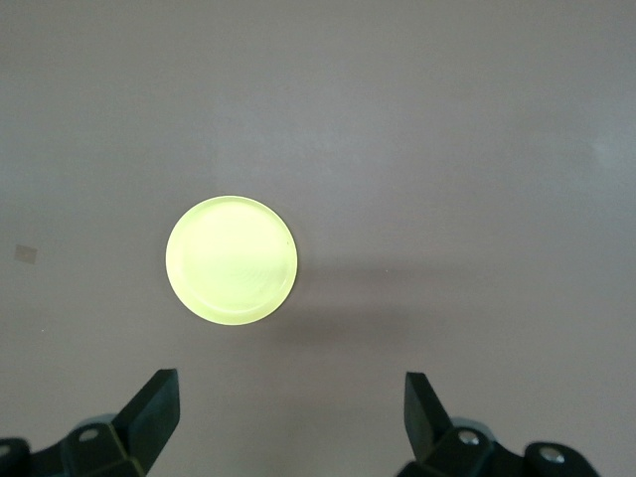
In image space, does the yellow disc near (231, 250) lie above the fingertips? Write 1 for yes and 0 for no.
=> 1
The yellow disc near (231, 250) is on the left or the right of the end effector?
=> Left
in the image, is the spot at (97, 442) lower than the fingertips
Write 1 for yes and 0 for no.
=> 1
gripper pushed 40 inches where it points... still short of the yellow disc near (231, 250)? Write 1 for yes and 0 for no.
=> 0
